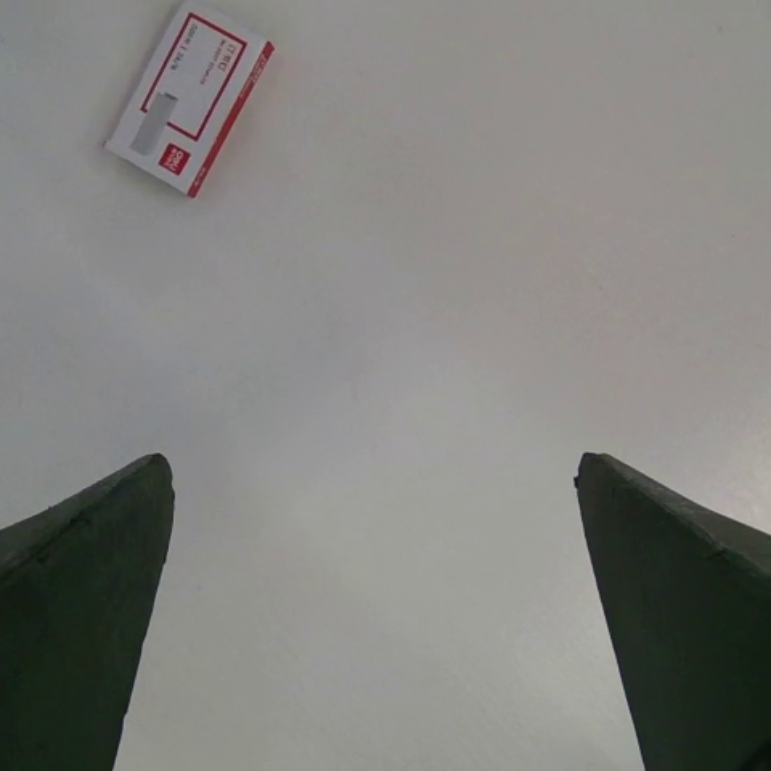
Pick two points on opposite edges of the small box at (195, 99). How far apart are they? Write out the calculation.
Actual span ≈ 4.1 cm
Endpoints: (145, 73), (235, 121)
Span in pixels = √((235 - 145)² + (121 - 73)²) = 102 px
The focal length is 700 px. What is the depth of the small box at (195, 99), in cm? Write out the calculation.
Depth = focal length × actual span / span in pixels = 700 × 4.1 / 102 = 28.1 cm
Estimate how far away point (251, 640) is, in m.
0.289
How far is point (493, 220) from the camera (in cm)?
27.1
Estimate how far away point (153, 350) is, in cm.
28.8
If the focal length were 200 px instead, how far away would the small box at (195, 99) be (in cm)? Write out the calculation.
Depth = focal length × actual span / span in pixels = 200 × 4.1 / 102 = 8.0 cm
